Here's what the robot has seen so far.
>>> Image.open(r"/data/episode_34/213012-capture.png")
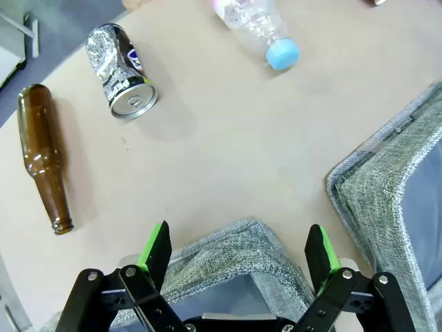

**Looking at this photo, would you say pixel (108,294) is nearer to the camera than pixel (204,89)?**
yes

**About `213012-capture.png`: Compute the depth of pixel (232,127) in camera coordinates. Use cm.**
23.1 centimetres.

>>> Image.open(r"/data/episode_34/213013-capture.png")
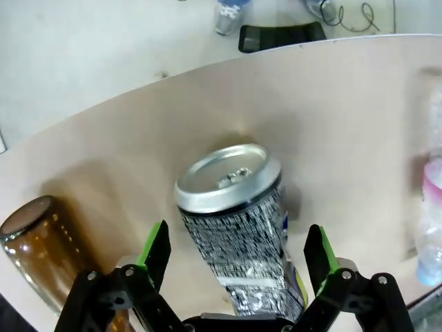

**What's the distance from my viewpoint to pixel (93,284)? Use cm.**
8.6 centimetres, roughly.

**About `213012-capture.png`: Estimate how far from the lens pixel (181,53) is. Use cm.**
Somewhere near 24.3 centimetres.

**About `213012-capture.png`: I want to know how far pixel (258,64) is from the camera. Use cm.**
24.1 centimetres, roughly.

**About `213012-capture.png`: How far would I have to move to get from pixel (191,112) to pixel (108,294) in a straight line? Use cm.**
It's about 18.1 centimetres.

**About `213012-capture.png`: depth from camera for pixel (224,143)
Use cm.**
Maybe 22.8 centimetres.

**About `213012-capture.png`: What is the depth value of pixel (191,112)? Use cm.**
Its depth is about 23.3 centimetres.

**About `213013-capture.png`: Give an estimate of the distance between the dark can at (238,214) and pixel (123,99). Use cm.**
About 8.4 centimetres apart.

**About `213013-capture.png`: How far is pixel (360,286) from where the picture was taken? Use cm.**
About 8.6 centimetres.

